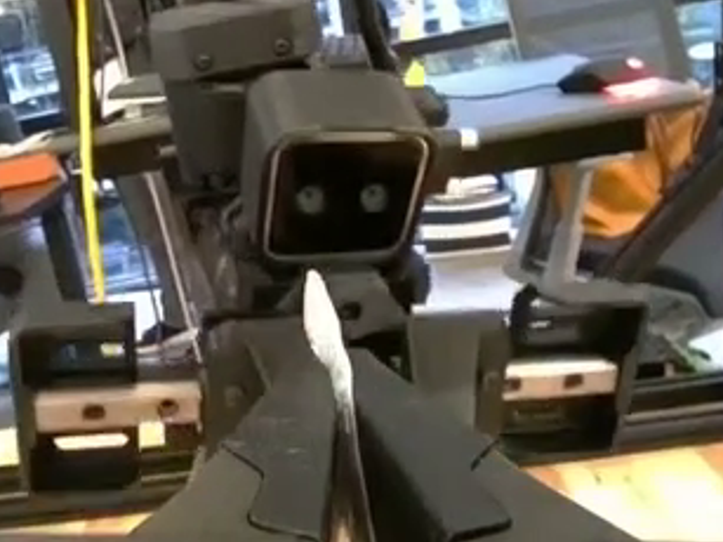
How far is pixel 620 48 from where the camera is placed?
1.811m

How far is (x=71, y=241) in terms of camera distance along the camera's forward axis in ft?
6.492

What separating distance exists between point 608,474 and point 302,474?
58.0 cm

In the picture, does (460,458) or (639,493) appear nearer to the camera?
(460,458)

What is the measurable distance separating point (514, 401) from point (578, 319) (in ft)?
0.106

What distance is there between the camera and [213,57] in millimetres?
252

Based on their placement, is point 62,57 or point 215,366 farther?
point 62,57

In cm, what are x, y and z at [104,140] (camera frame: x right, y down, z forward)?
(-31.5, -16.0, 89.7)

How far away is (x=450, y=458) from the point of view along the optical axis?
0.075 metres

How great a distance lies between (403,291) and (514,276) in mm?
1473

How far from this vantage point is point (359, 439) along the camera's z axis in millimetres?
88

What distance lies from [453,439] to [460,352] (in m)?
0.132

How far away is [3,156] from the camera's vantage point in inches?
74.33

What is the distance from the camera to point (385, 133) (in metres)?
0.205

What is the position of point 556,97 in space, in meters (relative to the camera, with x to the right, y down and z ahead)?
(0.239, -0.218, 1.004)

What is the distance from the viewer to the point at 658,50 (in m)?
1.852

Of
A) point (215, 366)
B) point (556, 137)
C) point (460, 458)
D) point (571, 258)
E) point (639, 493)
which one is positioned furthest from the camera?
point (571, 258)

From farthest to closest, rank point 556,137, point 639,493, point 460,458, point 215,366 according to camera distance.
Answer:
point 556,137
point 639,493
point 215,366
point 460,458

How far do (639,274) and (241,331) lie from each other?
0.447 m

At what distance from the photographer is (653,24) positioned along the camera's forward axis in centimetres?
185.6

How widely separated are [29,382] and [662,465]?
53.1 cm

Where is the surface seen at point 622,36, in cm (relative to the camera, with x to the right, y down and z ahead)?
(57.6, -52.9, 181.5)

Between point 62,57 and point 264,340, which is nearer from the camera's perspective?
point 264,340
